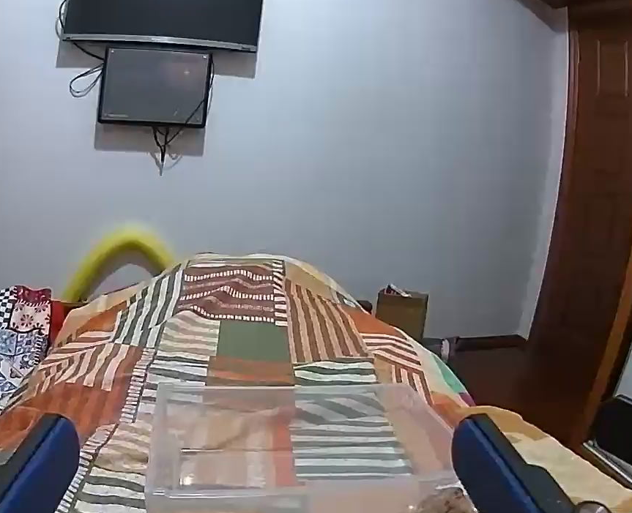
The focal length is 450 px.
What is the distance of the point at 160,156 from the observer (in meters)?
1.595

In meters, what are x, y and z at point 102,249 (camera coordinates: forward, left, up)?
(1.568, 0.800, 0.034)

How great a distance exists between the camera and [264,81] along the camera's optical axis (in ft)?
5.473

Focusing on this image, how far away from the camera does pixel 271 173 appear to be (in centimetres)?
176.5

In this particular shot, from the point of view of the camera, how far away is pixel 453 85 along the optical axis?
196.9 centimetres

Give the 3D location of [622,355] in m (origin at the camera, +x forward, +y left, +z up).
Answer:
(1.249, -1.058, -0.308)

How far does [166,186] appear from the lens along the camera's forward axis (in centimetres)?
163.1

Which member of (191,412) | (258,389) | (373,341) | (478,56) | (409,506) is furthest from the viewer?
(478,56)

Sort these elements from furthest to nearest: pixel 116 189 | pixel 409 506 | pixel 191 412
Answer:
pixel 116 189 → pixel 191 412 → pixel 409 506

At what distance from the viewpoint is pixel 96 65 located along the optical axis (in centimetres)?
142.6

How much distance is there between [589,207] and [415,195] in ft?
3.219

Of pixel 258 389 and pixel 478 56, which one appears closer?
pixel 258 389

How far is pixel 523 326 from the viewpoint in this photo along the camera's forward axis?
247.3cm

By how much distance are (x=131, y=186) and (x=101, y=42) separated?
0.575 meters

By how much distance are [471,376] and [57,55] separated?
233.7 centimetres

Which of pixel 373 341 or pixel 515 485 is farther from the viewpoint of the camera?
pixel 373 341

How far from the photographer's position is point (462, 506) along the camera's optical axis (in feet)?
0.870

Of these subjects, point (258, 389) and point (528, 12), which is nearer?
point (258, 389)

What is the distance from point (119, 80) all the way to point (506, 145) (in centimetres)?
183.4

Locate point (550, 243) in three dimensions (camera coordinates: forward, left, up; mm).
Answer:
(2321, -1338, 94)

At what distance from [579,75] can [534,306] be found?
4.435 ft

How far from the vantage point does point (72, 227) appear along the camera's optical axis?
5.016ft

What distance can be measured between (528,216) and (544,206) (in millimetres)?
145
